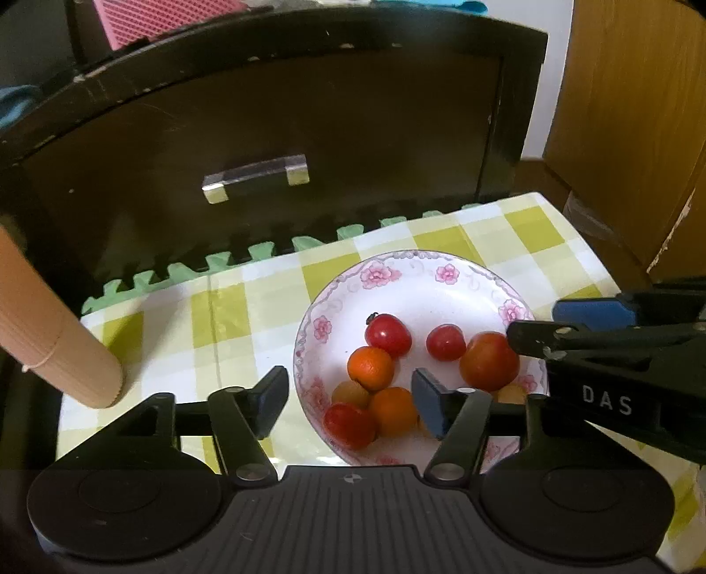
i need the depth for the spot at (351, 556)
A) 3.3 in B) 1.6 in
B)
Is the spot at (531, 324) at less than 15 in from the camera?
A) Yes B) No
A)
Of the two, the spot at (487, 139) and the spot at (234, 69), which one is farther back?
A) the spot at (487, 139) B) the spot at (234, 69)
A)
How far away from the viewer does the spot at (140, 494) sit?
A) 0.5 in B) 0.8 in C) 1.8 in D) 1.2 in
C)
